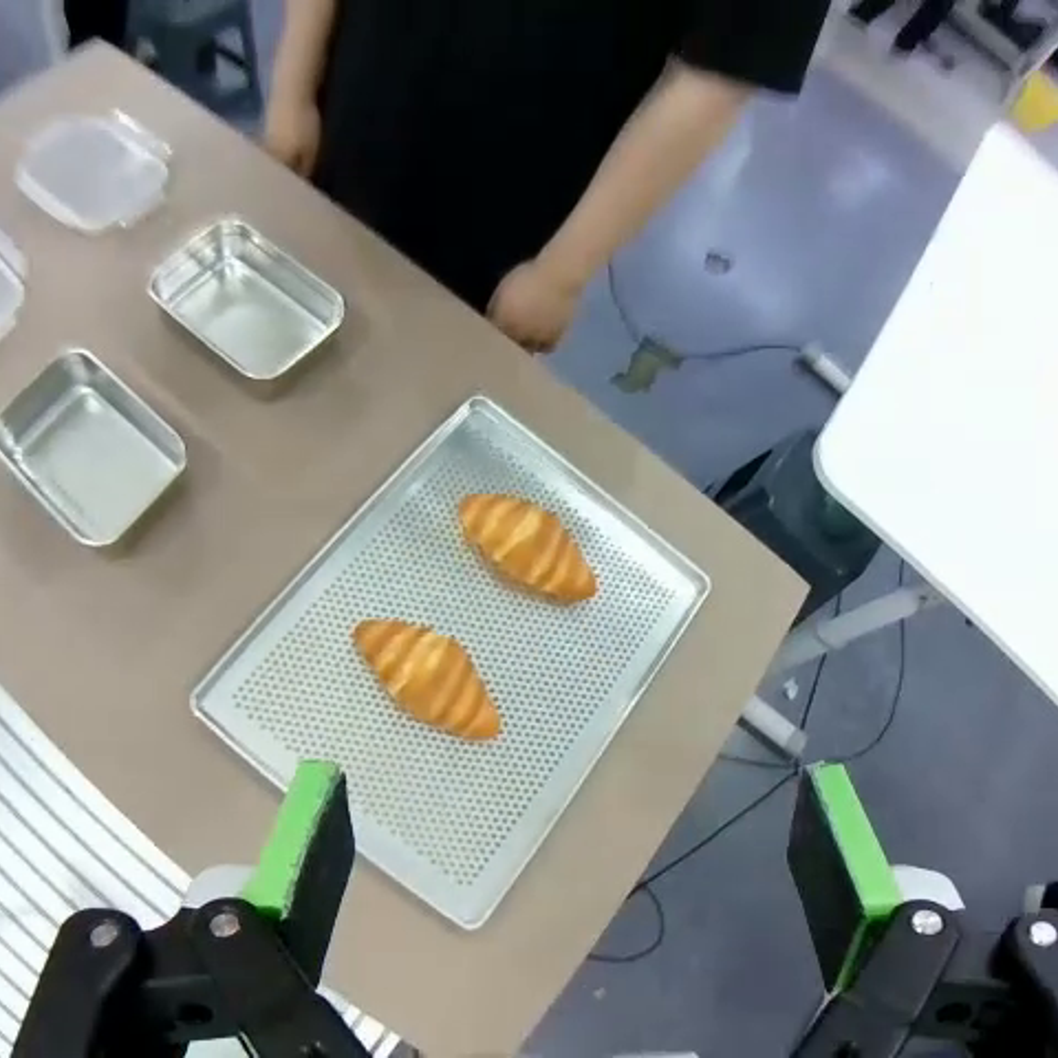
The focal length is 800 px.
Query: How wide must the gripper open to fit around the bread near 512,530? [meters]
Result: Close to 0.069m.
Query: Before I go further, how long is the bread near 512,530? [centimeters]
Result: Probably 13.6cm.
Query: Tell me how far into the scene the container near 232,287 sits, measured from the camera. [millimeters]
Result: It's about 748mm away.
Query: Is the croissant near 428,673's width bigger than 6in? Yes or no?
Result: No.
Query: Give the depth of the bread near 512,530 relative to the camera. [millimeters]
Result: Depth: 707mm.
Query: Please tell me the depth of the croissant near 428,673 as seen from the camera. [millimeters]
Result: 640mm or so.
